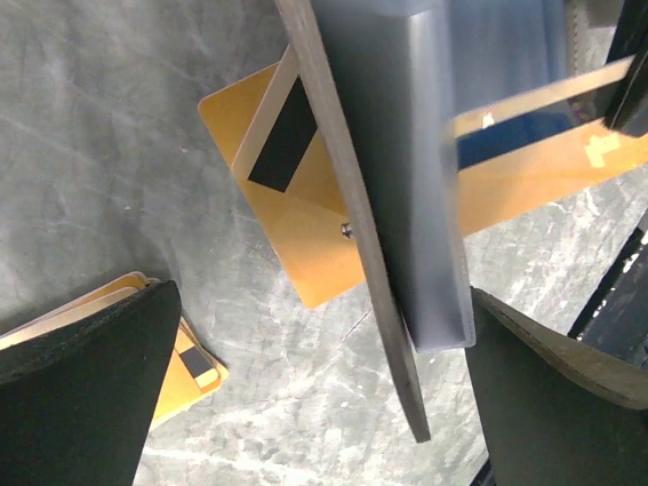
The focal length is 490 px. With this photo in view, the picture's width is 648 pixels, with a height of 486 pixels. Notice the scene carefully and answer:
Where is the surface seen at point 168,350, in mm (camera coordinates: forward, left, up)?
(145, 45, -31)

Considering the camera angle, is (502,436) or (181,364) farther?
(181,364)

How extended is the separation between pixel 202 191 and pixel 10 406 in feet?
0.271

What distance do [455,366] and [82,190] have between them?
7.00 inches

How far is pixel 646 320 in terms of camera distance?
10.64 inches

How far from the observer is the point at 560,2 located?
0.149 meters

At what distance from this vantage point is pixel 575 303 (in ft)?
0.799

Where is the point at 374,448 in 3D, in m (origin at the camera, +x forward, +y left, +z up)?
(0.245, -0.025, -0.102)

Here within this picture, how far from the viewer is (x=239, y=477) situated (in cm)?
22.0

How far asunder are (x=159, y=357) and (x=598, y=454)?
0.352 feet

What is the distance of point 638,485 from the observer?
6.2 centimetres

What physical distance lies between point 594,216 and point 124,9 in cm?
19.9

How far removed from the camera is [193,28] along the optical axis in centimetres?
12.4

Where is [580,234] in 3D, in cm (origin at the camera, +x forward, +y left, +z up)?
(21.7, -11.5, 0.4)

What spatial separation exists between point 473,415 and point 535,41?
0.192 meters

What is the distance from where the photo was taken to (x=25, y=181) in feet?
0.424

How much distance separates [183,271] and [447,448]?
0.190m

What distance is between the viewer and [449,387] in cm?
24.1

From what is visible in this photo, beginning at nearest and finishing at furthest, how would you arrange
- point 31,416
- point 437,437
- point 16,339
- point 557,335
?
1. point 31,416
2. point 557,335
3. point 16,339
4. point 437,437

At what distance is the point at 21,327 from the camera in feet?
0.485

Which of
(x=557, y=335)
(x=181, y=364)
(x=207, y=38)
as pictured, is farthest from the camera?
(x=181, y=364)

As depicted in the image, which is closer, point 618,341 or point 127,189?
point 127,189

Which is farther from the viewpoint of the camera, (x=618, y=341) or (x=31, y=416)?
(x=618, y=341)
